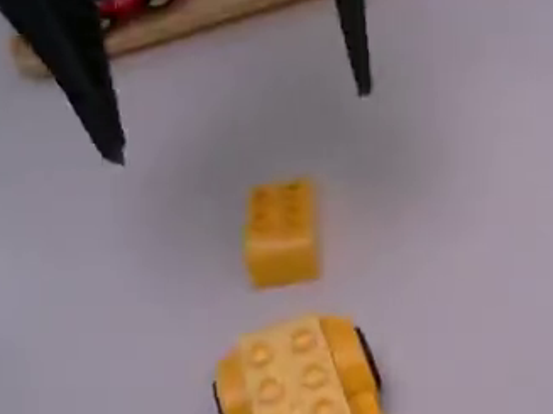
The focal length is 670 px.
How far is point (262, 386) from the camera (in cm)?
22.8
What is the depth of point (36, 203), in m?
0.375
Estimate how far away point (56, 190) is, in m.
0.380
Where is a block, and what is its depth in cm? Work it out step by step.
Location: (281, 222)
Endpoints: (246, 236), (317, 230)
Apparent size = √((317 − 246)² + (236 − 230)²) = 71 px
Real size ≈ 3.2 cm
Depth = focal length × real size / apparent size = 670 × 3.2 / 71 = 30.2 cm
